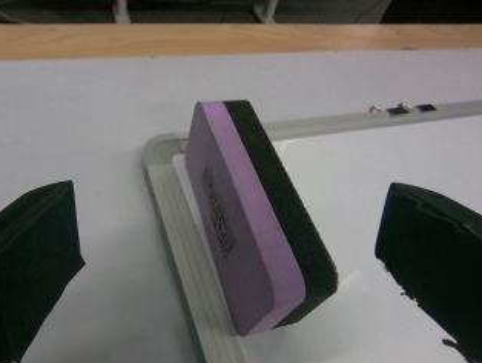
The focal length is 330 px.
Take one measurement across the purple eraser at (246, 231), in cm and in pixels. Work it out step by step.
Real span ≈ 10.6 cm
Endpoints: (207, 102), (275, 324)
Span in pixels = √((275 − 207)² + (324 − 102)²) = 232 px
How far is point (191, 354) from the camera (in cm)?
15.2
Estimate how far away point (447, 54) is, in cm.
39.2
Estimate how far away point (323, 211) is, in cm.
20.4
